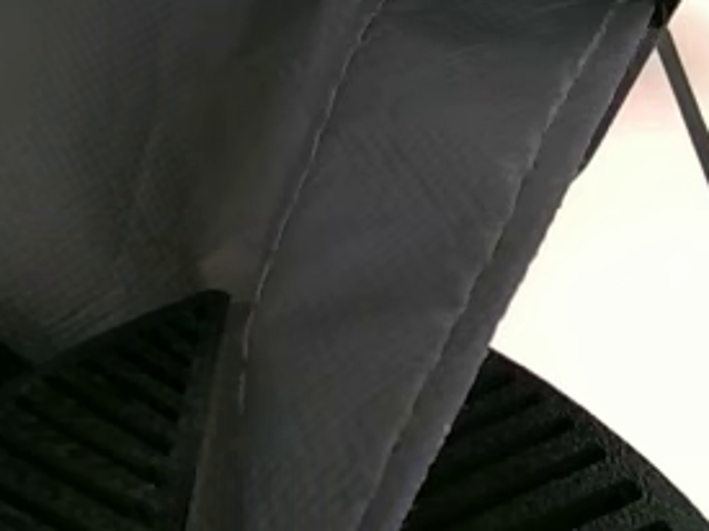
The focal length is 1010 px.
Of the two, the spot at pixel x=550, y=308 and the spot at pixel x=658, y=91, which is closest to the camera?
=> the spot at pixel x=550, y=308
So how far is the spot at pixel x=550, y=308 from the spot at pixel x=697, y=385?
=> about 104 millimetres
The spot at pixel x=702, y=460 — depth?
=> about 498 millimetres
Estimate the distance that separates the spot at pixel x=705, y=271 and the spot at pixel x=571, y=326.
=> about 115 millimetres
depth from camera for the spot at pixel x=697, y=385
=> about 512 millimetres
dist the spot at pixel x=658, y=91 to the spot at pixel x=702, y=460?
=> about 206 millimetres
